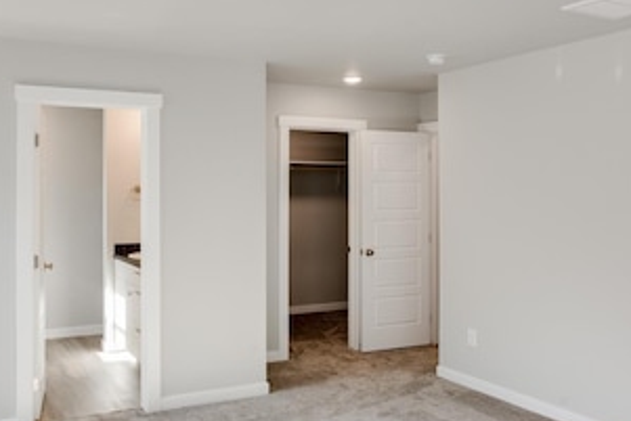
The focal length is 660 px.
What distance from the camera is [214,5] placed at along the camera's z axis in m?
3.33

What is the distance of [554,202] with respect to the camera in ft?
14.9

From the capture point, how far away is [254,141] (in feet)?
15.9

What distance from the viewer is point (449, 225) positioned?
540 cm

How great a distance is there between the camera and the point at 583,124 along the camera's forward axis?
4.32m

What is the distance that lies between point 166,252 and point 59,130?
2.72 meters

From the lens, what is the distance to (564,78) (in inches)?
175

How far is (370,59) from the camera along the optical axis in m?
4.85

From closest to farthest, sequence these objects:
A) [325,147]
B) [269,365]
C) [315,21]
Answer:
[315,21] → [269,365] → [325,147]

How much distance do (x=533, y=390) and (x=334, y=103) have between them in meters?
2.93

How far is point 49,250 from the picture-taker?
643 cm

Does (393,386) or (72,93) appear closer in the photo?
(72,93)

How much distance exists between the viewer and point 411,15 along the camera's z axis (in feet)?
11.9

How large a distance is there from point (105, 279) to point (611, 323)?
14.2 ft

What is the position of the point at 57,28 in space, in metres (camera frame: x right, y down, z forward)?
(-1.51, -1.06, 3.74)

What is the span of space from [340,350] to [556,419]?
7.07 feet

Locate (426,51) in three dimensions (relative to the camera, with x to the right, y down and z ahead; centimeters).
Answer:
(75, -109, 457)

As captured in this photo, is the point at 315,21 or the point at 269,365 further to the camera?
the point at 269,365

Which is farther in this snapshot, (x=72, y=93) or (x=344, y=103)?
(x=344, y=103)

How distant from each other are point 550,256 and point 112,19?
10.5ft

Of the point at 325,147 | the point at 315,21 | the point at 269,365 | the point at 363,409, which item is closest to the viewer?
the point at 315,21

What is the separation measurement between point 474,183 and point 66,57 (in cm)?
310

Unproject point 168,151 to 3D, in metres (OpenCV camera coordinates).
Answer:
(-1.02, -0.41, 4.51)
